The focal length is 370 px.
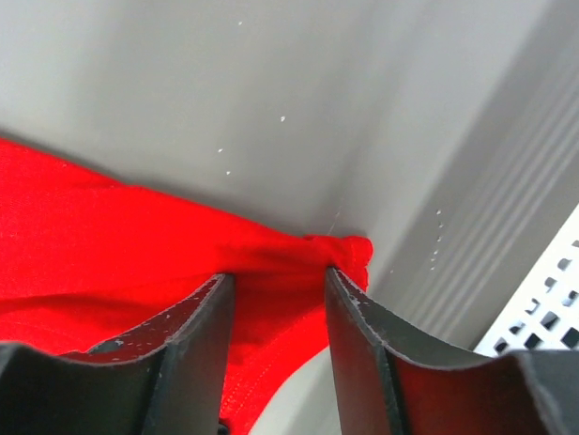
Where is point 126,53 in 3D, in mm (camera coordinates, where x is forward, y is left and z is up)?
(123, 55, 55)

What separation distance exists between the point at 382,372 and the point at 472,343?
0.458ft

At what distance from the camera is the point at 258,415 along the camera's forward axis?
171 mm

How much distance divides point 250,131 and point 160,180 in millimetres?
38

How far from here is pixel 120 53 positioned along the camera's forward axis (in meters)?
0.122

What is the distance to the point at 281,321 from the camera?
15.4 centimetres

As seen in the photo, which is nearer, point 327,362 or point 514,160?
point 514,160

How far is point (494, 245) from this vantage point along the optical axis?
16.3cm

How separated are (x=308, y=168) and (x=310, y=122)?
17mm

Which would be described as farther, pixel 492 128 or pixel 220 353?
pixel 492 128

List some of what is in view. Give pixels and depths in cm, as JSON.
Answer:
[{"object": "red cloth", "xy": [100, 240], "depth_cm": 13.3}]

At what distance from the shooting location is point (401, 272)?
16.2 cm

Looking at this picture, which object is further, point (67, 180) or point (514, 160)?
point (514, 160)

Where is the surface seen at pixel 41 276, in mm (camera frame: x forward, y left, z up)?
(132, 90, -22)

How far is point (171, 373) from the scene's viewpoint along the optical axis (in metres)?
0.064

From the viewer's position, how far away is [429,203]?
153mm

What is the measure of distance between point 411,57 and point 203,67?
7.5 cm

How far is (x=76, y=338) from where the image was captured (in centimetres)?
14.1
